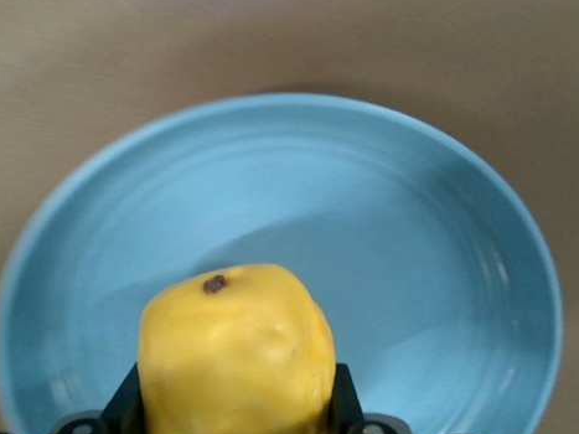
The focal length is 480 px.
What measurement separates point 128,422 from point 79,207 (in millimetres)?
70

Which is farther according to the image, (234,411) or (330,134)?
(330,134)

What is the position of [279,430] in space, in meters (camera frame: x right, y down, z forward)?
(-0.003, 0.056, 0.126)

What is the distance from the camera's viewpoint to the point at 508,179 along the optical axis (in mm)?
180

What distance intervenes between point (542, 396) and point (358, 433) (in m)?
0.103

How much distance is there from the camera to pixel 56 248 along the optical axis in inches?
6.32

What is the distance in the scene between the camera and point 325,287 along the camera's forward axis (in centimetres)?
18.3

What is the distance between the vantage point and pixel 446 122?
172 millimetres

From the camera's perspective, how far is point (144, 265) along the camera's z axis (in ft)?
0.577

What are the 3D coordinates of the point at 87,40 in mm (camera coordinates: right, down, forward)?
(-67, -58, 155)

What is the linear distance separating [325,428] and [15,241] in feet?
0.421

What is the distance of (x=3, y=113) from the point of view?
160mm

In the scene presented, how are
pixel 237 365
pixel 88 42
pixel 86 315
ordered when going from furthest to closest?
pixel 86 315, pixel 88 42, pixel 237 365

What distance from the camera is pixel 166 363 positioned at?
0.126 metres

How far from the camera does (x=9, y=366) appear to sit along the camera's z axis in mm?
163

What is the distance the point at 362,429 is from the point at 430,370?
0.091m

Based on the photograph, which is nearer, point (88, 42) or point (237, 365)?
point (237, 365)

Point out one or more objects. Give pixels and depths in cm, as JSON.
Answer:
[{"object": "potato", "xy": [237, 367], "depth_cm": 12.3}, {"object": "plate", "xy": [422, 248], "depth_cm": 18.0}]
